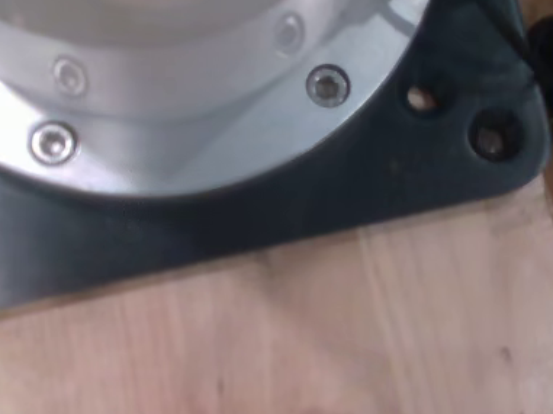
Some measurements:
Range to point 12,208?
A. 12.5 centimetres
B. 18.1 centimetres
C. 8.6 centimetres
B
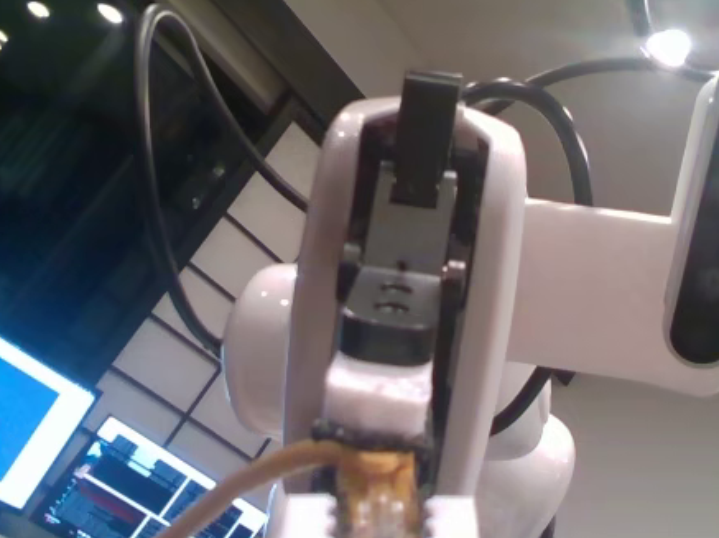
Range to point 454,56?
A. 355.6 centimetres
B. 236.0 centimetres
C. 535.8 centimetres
A
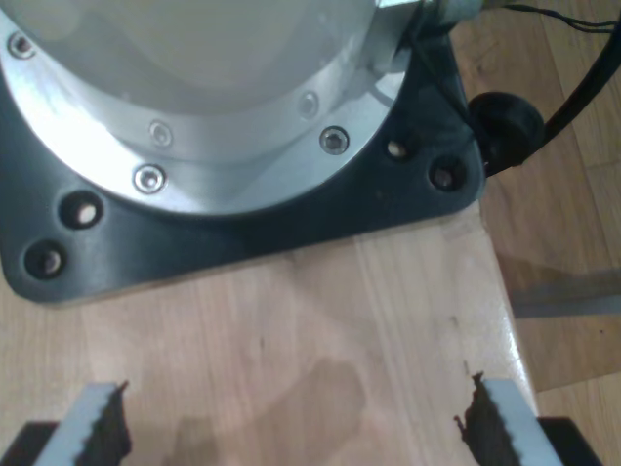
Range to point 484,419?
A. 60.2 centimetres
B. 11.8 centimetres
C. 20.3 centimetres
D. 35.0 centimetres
B
